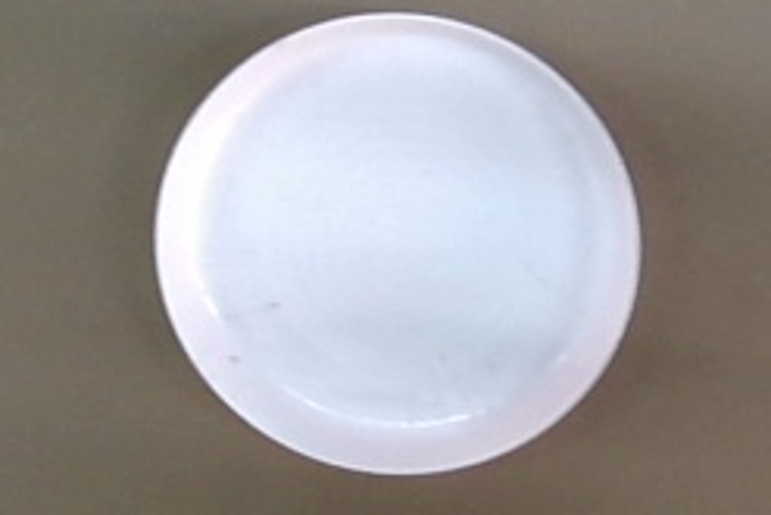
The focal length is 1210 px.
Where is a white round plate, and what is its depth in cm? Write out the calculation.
Location: (404, 232)
Edge pixels: (157, 245), (638, 245)
Apparent size = 638 - 157 = 481 px
Actual size ≈ 18.5 cm
Distance from the camera = focal length * actual size / apparent size = 1210 * 18.5 / 481 = 46.5 cm
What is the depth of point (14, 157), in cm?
46.6
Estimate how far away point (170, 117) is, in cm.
46.4
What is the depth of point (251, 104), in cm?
45.7
